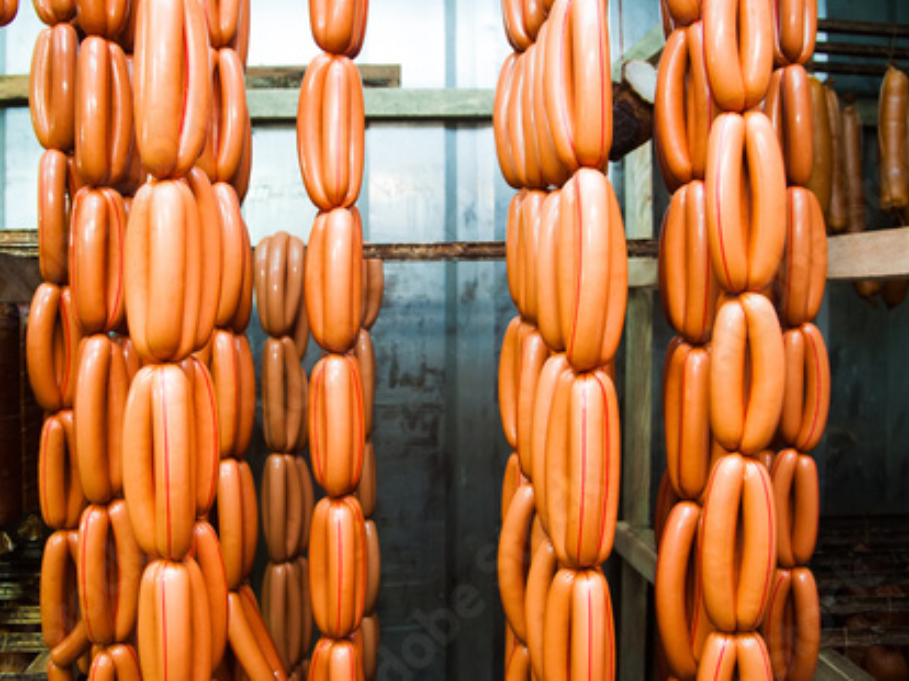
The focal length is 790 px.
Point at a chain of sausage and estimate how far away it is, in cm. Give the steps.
Location: (286, 447)
Edges: (282, 231), (290, 671)
Apparent size = sqrt((290 - 282)^2 + (671 - 231)^2) = 440 px
True size: about 47.4 cm
Depth = focal length * true size / apparent size = 790 * 47.4 / 440 = 85.1 cm
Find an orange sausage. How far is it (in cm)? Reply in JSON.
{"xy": [170, 75], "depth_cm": 53.5}
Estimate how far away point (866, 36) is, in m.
1.217
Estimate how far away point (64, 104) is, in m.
0.722
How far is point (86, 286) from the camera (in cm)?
63.4
